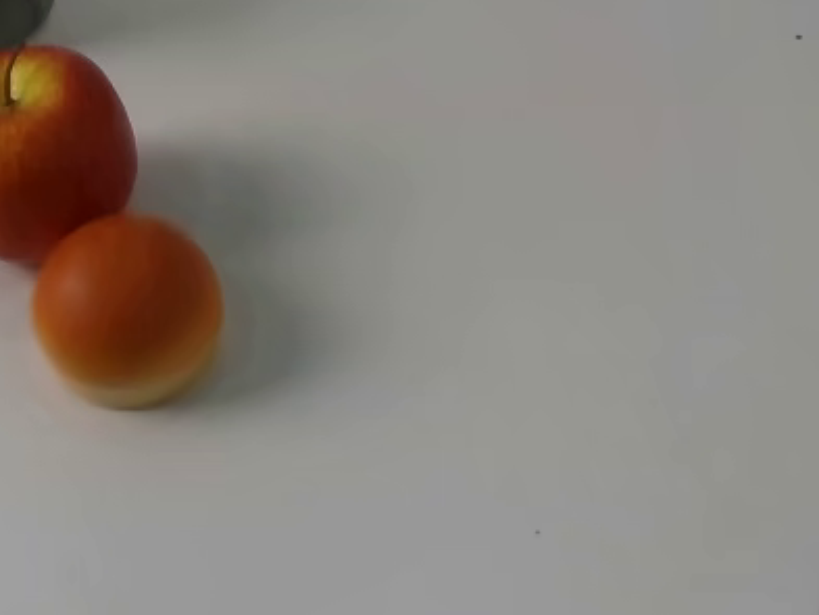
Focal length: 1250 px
Relative to my fingers, the red apple at (26, 149) is on my left.
The separation between the fingertips and the round orange-peach fruit at (128, 311) measures 294 millimetres.
Moving straight along its axis, the tool tip reaches the level of the red apple at (26, 149) after 311 millimetres.
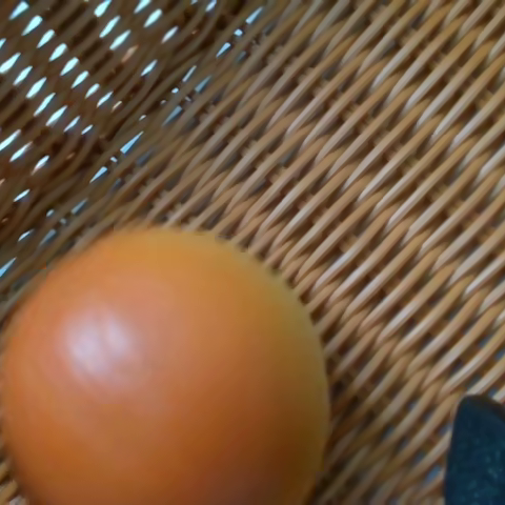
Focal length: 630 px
The separation between the fingertips and the orange at (159, 368) measures 14 millimetres.
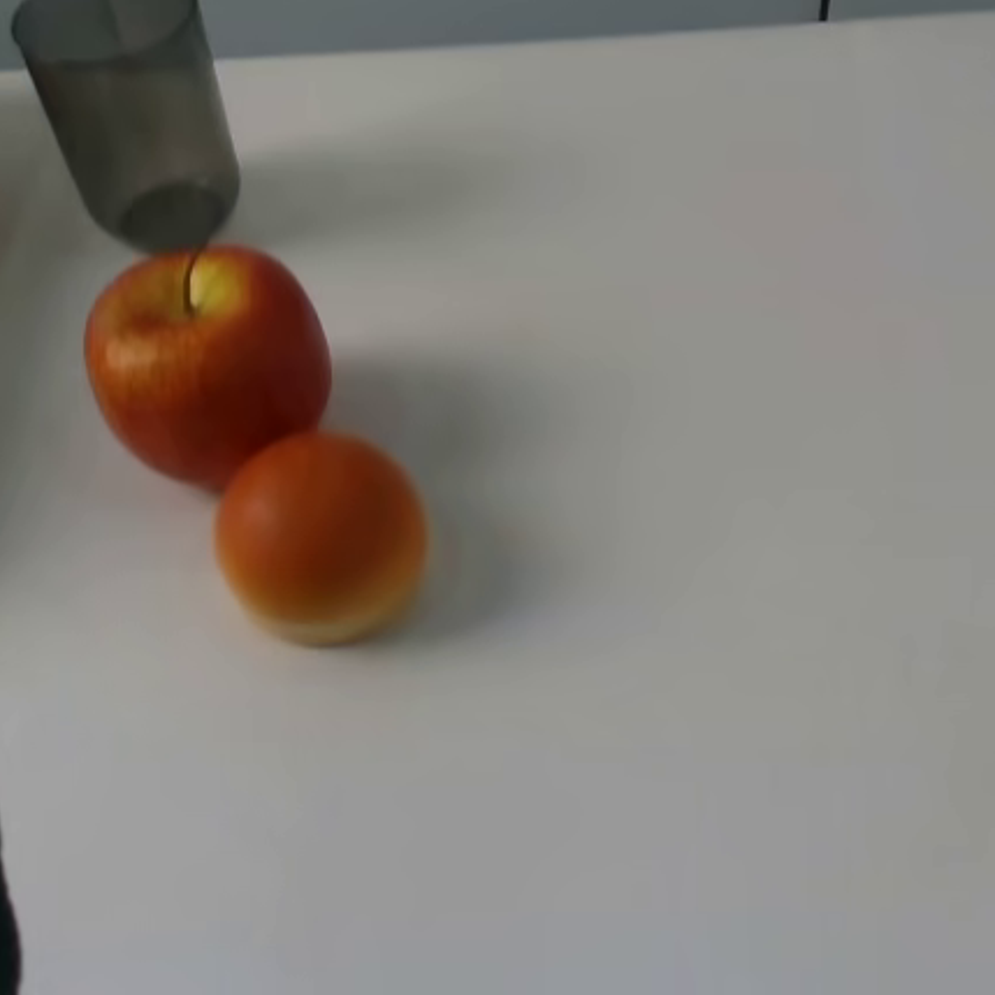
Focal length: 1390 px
The separation between the fingertips and the orange-red peach-like fruit at (321, 534) measures 295 millimetres.
